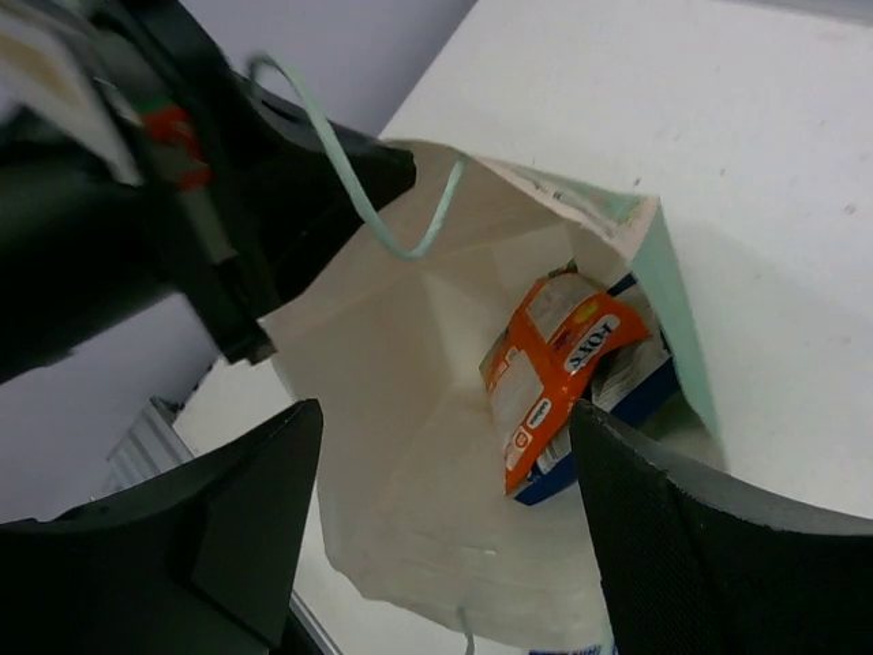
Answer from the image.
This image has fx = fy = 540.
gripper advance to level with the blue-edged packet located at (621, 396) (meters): 0.08
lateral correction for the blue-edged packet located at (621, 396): right
